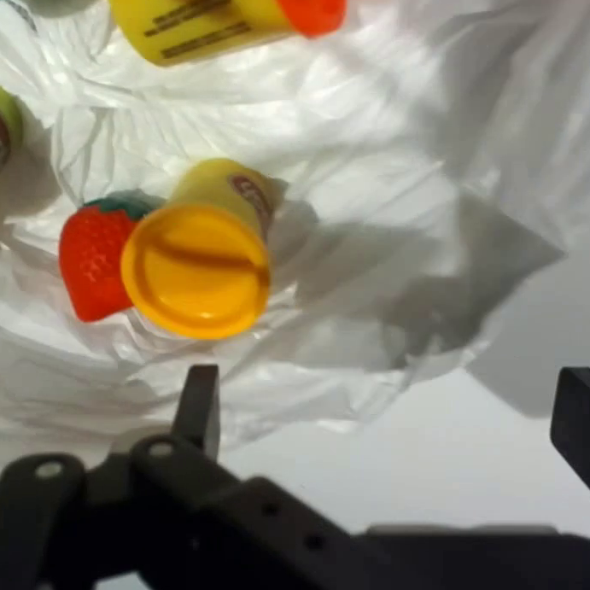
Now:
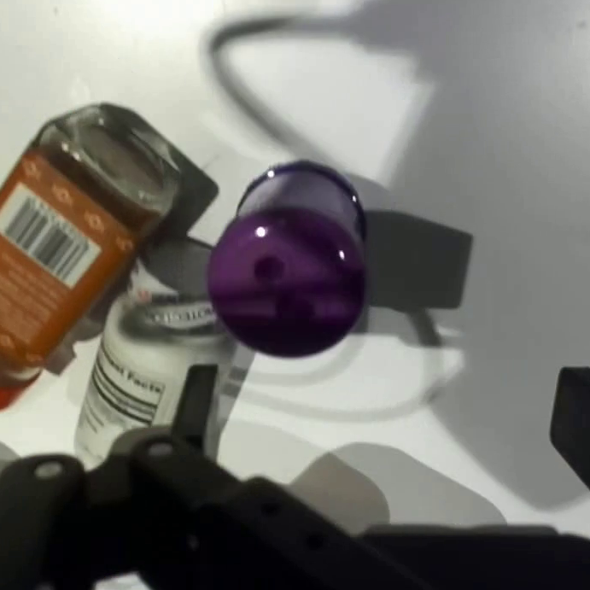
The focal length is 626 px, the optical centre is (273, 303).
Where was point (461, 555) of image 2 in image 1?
on the gripper
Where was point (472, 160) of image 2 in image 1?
out of view
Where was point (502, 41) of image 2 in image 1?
out of view
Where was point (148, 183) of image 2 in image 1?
out of view
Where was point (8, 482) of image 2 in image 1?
on the gripper
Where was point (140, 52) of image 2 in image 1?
out of view
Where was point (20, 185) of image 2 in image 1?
out of view
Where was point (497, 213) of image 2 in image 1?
out of view
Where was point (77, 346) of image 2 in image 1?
out of view
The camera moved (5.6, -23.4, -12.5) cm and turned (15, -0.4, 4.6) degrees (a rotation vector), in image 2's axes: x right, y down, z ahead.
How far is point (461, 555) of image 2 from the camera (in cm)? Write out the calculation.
In image 1: it moves with the camera, so can't triangulate
Estimated depth ≈ 9.1 cm
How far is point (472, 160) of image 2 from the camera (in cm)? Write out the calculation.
In image 1: out of view, so can't triangulate
Estimated depth ≈ 20.7 cm
